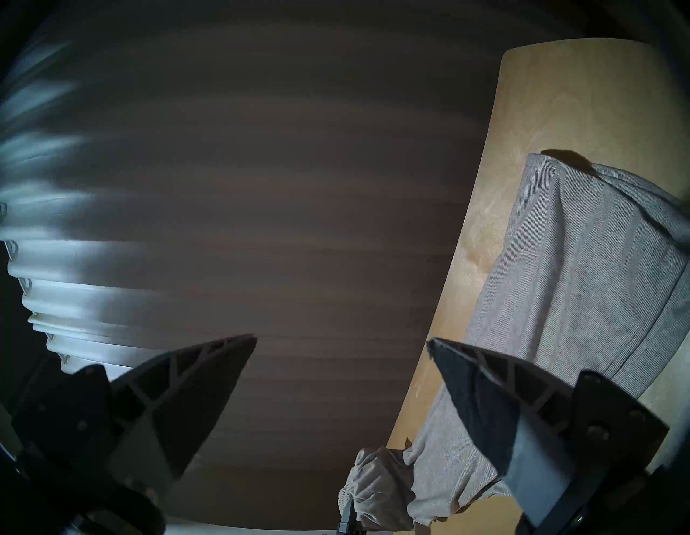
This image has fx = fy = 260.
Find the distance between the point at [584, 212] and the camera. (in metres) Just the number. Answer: 0.218
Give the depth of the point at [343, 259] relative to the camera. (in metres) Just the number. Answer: 1.044
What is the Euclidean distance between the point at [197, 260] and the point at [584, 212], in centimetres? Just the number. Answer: 113.6
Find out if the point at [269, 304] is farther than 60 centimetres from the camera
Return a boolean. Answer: true
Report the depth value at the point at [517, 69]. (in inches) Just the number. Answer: 11.7
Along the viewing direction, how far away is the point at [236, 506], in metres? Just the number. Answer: 1.648
